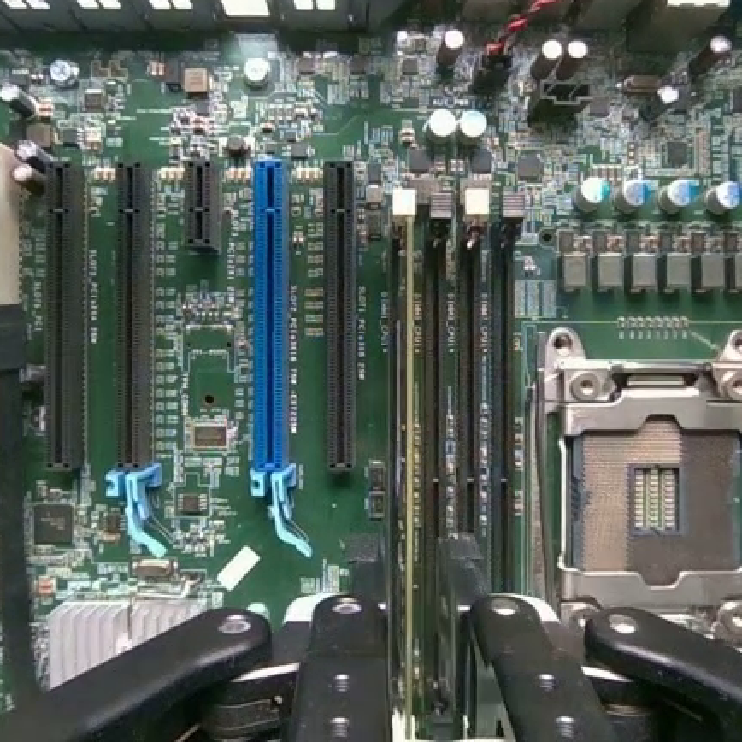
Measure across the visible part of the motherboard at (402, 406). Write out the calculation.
Real size ≈ 20.0 cm
Endpoints: (394, 38), (410, 701)
Size in the image = √((410 - 394)² + (701 - 38)²) = 663 px
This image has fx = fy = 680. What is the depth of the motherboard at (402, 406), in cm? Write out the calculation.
Distance from the camera = focal length · real size / size in the image = 680 · 20.0 / 663 = 20.5 cm
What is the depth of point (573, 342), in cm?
20.8
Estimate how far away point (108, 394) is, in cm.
20.6
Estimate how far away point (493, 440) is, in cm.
20.6
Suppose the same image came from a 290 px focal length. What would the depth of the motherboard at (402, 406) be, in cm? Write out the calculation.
Distance from the camera = focal length · real size / size in the image = 290 · 20.0 / 663 = 8.7 cm
